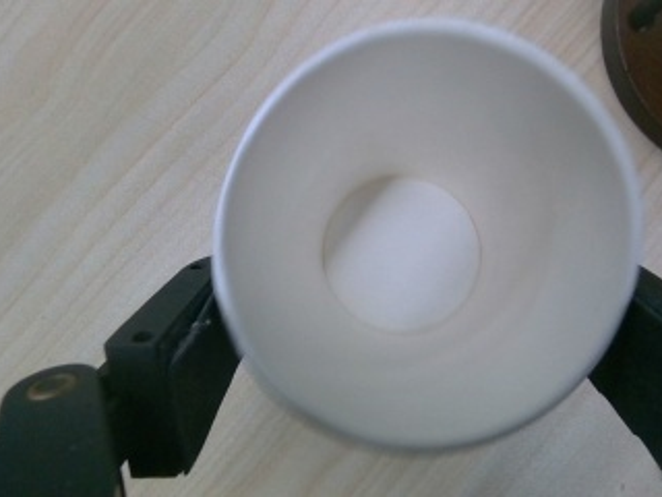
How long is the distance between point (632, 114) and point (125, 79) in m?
0.180

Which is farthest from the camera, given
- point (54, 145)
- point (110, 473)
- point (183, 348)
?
point (54, 145)

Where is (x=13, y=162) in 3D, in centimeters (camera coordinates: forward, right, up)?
(17.0, -11.5, 3.1)

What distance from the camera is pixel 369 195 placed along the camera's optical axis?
0.153m

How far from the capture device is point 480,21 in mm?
154

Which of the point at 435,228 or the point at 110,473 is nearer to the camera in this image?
the point at 110,473

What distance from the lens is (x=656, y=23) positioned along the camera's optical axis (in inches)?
5.46

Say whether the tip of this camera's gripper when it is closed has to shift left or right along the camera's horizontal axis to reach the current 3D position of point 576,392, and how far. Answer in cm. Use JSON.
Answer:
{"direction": "right", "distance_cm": 6.9}

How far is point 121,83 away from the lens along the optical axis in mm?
166

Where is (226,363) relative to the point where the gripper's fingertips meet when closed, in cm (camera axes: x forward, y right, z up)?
(-2.6, -3.7, -1.4)

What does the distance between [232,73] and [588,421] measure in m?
0.176

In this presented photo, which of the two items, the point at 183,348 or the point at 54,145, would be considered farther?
the point at 54,145

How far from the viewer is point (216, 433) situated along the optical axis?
6.44 inches

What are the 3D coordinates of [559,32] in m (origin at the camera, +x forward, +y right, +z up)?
(0.152, 0.081, 0.076)

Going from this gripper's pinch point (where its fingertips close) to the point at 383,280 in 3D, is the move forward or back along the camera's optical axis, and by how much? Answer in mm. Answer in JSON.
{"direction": "forward", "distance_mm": 38}

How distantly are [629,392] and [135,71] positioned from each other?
0.176 metres

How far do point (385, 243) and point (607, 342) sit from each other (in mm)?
85

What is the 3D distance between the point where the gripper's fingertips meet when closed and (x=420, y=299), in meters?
0.037

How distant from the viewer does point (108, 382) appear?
0.068 meters

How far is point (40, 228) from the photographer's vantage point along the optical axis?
170mm

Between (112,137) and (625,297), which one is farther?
(112,137)

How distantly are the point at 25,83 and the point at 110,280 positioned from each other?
7.8 centimetres

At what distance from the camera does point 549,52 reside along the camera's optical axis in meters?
0.152

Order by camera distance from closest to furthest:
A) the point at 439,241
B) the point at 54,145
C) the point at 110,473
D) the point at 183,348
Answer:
the point at 110,473, the point at 183,348, the point at 439,241, the point at 54,145

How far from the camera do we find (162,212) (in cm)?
16.5

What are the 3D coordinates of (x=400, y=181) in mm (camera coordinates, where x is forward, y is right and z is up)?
(151, 24, 23)

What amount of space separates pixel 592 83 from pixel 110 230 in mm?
179
